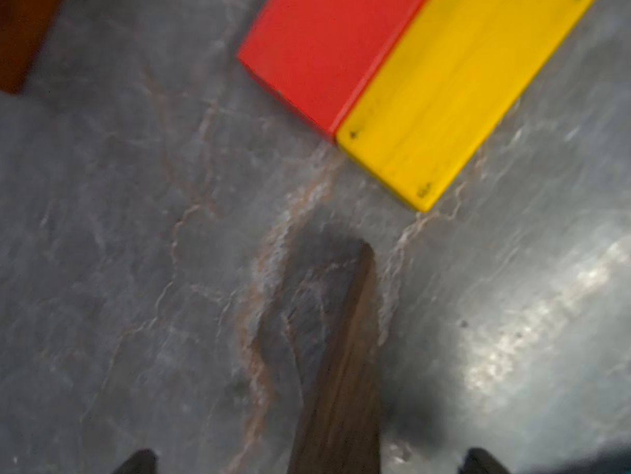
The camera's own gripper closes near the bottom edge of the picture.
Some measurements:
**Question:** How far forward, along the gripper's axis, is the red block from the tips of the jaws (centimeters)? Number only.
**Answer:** 3.3

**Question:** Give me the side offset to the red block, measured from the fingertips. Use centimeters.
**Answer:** 0.7 to the right

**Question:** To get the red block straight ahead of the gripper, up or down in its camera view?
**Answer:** up

